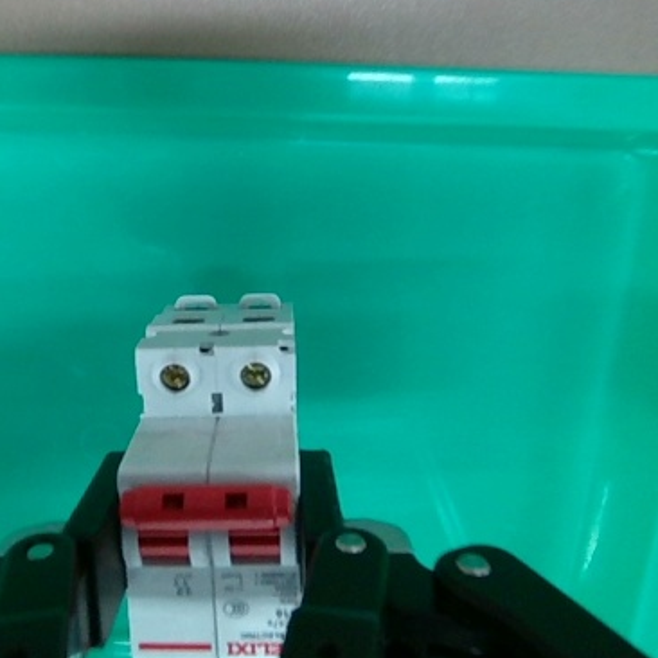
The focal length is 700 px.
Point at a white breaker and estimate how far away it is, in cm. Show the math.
Position in the image: (211, 470)
Edge pixels: (119, 479), (299, 476)
Apparent span = sqrt((299 - 119)^2 + (479 - 476)^2) = 180 px
Real span: about 3.6 cm
Depth = focal length * real span / apparent span = 700 * 3.6 / 180 = 14.0 cm
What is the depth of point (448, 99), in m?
0.181
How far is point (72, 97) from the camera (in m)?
0.183
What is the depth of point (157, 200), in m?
0.217
